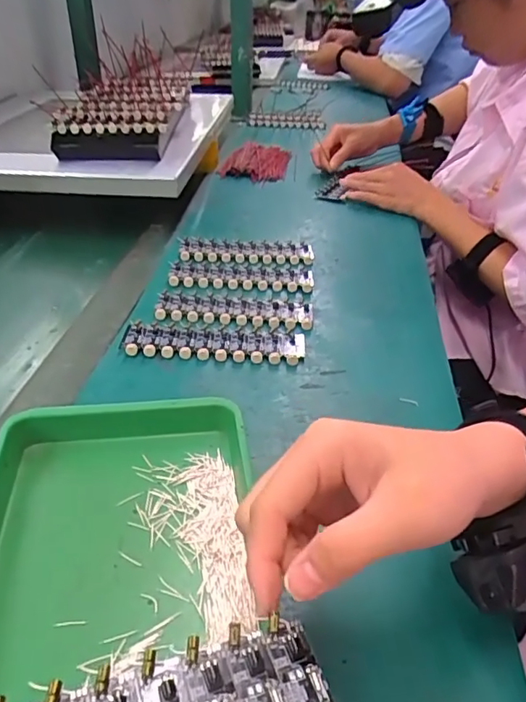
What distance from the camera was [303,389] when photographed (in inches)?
17.30

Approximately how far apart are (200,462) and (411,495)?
19.3 cm

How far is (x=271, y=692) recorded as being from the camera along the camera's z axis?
7.00 inches

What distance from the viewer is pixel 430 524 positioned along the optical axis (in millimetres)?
199

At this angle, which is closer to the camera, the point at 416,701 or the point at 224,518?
the point at 416,701

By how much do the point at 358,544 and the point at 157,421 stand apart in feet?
0.712

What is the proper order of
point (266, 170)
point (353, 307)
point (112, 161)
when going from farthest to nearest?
point (266, 170) > point (112, 161) > point (353, 307)

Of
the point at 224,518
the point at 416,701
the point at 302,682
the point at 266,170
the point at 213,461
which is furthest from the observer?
the point at 266,170

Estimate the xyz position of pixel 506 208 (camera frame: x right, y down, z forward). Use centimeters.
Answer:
(28.8, -16.8, 63.6)

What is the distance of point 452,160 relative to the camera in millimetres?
784

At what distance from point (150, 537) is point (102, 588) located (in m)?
0.039

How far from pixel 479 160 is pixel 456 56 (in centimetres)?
93.1

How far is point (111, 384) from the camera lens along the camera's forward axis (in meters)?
0.435

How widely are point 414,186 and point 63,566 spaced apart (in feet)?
2.086

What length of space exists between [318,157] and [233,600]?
0.715 m

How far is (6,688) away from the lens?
242mm

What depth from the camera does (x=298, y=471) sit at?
209mm

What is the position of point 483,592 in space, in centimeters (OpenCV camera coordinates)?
(10.8, 11.8, 25.6)

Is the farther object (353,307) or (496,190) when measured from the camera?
(496,190)

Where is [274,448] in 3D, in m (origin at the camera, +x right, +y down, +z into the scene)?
(0.008, 0.071, 0.381)

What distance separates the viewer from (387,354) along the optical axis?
0.489 metres

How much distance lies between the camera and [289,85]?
1.562 meters
